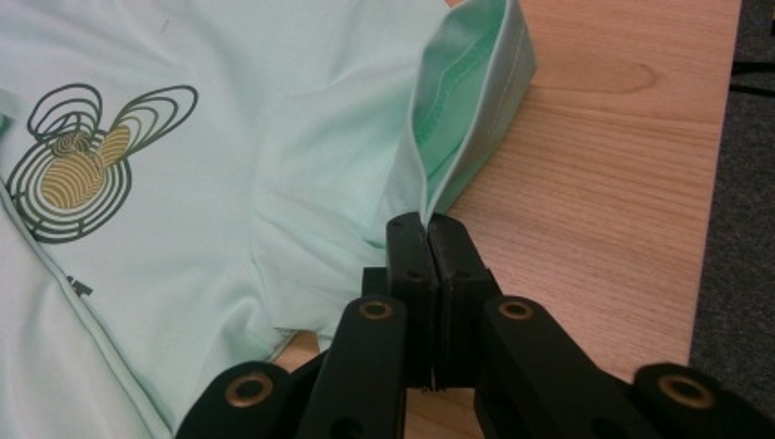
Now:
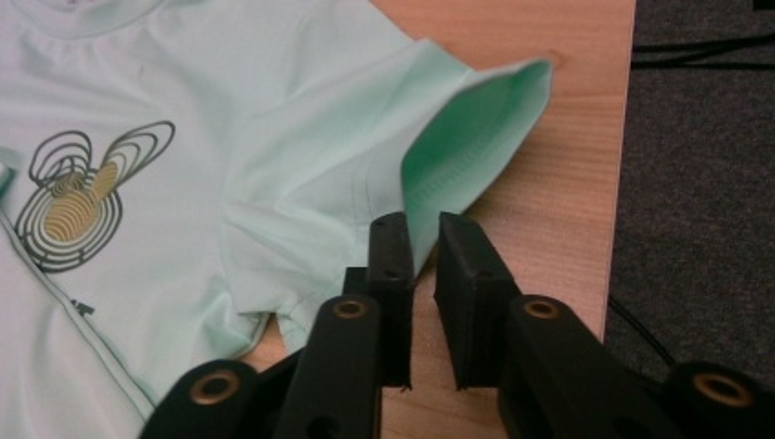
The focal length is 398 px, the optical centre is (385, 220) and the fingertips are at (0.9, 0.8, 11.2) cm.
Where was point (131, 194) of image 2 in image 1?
[143, 165]
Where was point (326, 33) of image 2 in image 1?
[378, 15]
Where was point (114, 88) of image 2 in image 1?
[131, 40]
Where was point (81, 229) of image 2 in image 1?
[82, 197]
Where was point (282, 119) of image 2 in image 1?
[327, 105]
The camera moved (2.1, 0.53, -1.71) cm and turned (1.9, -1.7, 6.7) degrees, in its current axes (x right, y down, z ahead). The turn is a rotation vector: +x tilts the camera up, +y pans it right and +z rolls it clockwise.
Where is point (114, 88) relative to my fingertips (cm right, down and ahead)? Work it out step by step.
In image 1: (131, 40)
Lens distortion: small, but the shift is too small to rely on once the turn is undone
Estimated depth ≈ 18.6 cm
Right of the camera = (x - centre x) · depth / focal length = (114 - 385) · 18.6 / 398 = -12.7 cm
Down from the camera = (y - centre y) · depth / focal length = (88 - 220) · 18.6 / 398 = -6.2 cm
From the fingertips = (right, down, depth) - fingertips = (-12.7, -6.2, 18.6) - (0.9, 0.8, 11.2) = (-13.6, -7.0, 7.4) cm
Would closing now pinch that exact spot? no
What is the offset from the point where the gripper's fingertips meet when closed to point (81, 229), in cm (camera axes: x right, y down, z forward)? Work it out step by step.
In image 1: (82, 197)
Lens distortion: small, but the shift is too small to rely on once the turn is undone
Estimated depth ≈ 16.1 cm
Right of the camera ≈ -12.5 cm
Down from the camera ≈ 0.4 cm
From the fingertips = (right, down, depth) - fingertips = (-12.5, 0.4, 16.1) - (0.9, 0.8, 11.2) = (-13.4, -0.4, 4.9) cm
Would closing now pinch that exact spot? no
